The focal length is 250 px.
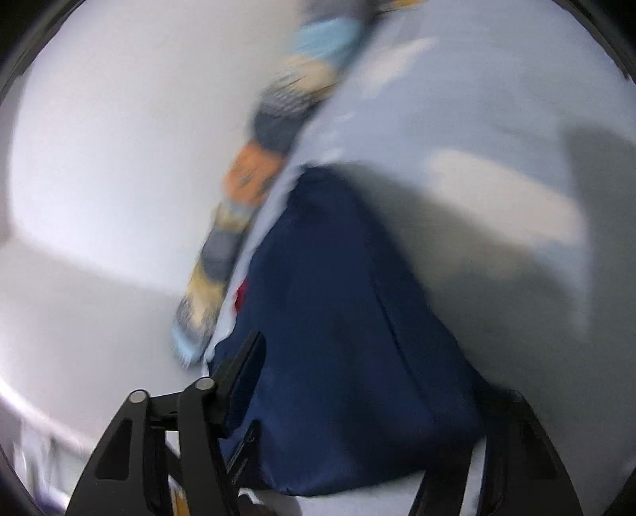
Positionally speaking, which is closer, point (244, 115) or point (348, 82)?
point (348, 82)

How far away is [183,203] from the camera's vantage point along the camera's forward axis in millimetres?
1062

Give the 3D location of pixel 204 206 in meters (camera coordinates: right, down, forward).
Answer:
(-0.598, -0.324, 1.108)

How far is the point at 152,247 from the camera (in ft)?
3.743

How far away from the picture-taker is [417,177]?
157 millimetres

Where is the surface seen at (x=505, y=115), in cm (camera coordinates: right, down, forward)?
(11.0, -9.3, 9.2)

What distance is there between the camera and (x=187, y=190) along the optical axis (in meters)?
1.033

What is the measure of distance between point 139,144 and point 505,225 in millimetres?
1329

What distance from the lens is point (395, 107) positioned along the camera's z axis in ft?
0.663

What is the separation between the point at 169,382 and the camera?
0.914 m

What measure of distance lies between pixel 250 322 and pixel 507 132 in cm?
27.2

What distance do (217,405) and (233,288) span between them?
680 mm

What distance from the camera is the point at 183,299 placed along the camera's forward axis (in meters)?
0.927

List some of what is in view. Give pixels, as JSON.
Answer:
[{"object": "navy garment", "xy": [329, 317]}]

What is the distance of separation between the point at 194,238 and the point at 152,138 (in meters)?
0.593

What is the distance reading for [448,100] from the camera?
0.138m

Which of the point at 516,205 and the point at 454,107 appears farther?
the point at 454,107

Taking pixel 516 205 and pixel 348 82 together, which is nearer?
pixel 516 205
